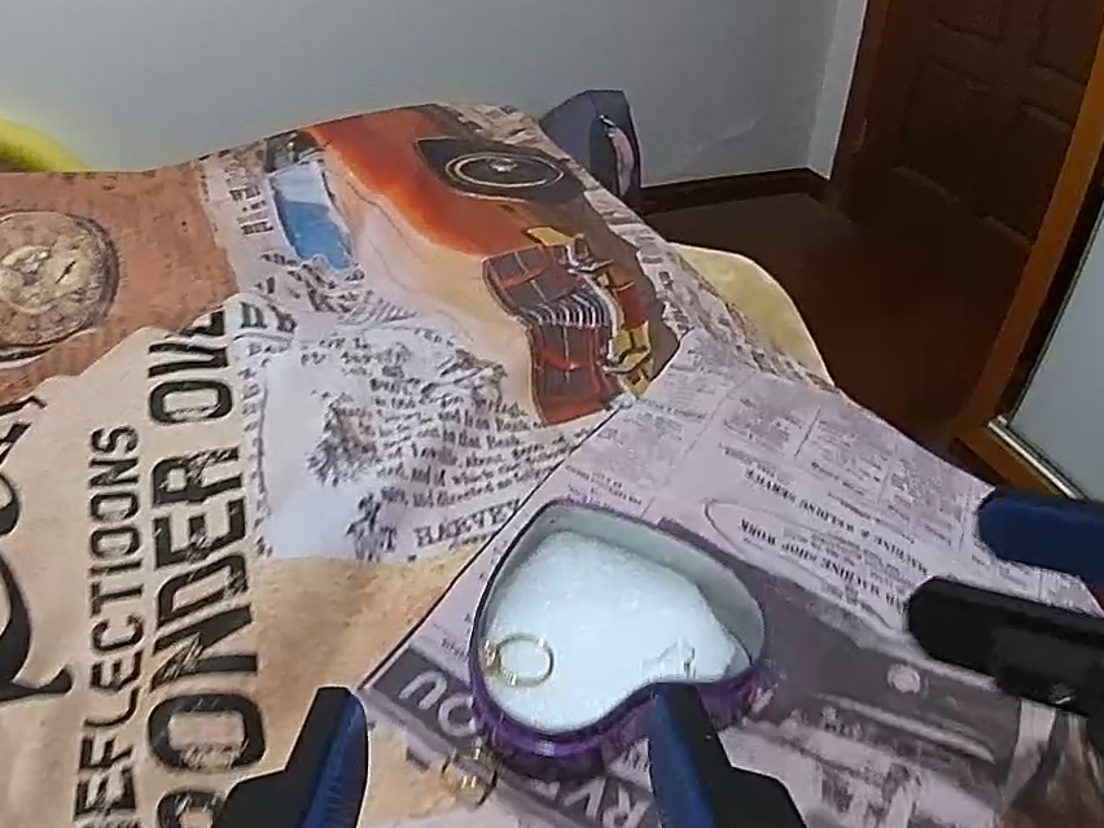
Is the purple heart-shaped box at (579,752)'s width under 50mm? no
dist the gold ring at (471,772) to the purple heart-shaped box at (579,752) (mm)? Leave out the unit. 40
